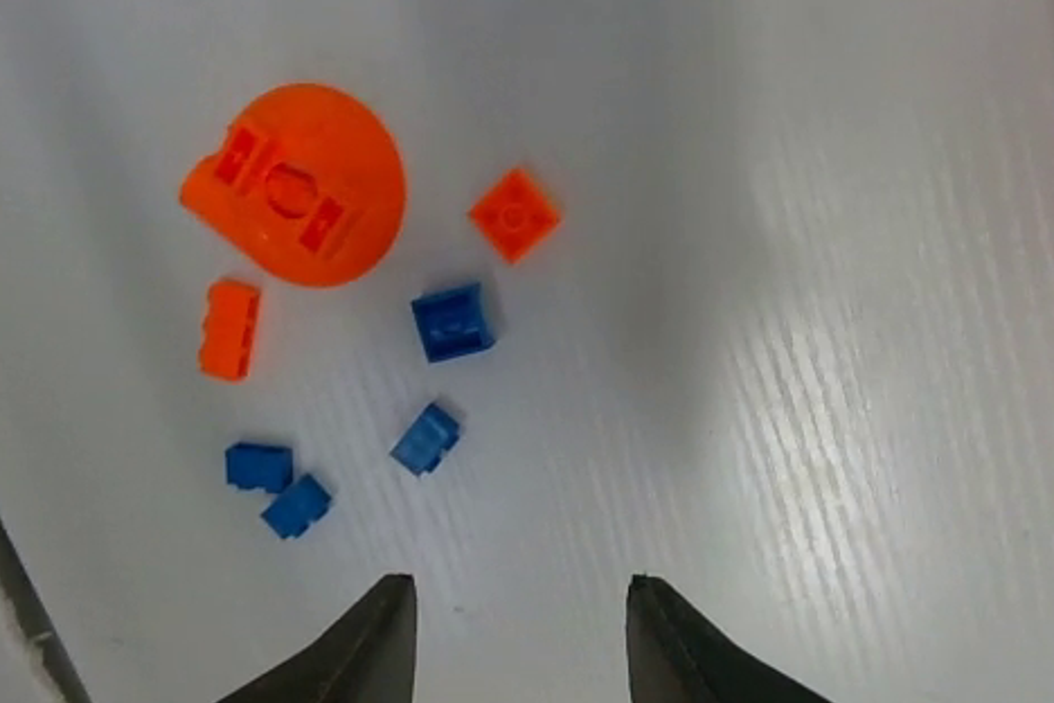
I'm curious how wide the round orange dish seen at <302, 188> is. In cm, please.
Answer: 4.3 centimeters
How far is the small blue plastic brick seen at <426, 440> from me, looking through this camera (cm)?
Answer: 22.3 centimeters
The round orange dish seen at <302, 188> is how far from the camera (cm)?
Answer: 20.4 centimeters
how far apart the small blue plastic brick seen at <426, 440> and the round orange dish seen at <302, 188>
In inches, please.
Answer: 2.6 inches
